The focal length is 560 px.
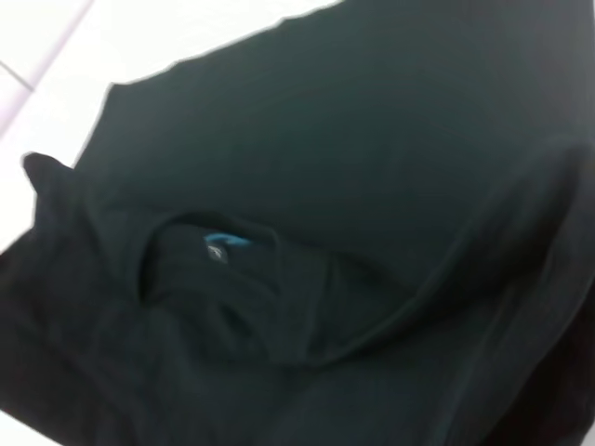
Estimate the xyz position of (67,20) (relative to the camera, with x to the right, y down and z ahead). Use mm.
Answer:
(-387, -336, 935)

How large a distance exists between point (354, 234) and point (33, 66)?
0.737 metres

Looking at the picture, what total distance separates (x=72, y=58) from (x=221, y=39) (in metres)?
0.371

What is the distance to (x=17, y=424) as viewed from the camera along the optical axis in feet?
1.455

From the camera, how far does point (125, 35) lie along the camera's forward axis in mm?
820

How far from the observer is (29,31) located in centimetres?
88.6

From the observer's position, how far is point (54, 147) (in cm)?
72.6

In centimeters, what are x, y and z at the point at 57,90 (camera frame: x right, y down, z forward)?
(-36.4, -20.0, 84.3)

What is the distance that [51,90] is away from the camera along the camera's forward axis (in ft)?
2.812

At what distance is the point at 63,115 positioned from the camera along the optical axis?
0.771 metres

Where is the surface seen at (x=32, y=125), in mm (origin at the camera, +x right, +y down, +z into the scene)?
(-387, -142, 814)

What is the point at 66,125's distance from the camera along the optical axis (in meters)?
0.744

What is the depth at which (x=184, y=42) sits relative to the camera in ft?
2.279

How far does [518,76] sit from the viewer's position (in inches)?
14.74
